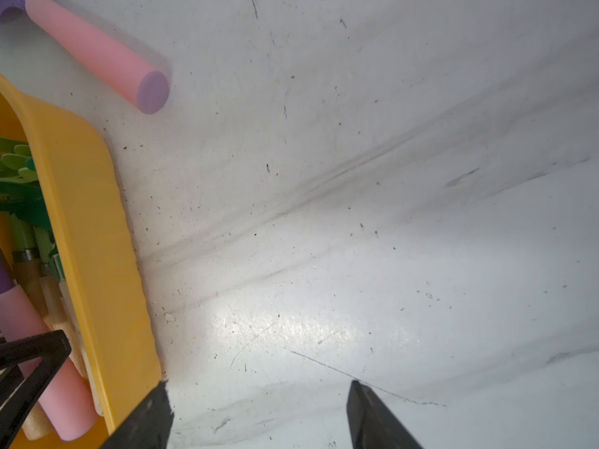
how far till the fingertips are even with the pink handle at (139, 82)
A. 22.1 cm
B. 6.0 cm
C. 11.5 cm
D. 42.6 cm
C. 11.5 cm

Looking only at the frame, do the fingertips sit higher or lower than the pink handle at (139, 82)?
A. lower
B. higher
A. lower

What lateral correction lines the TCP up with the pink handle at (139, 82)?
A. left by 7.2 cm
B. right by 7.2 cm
A. left by 7.2 cm

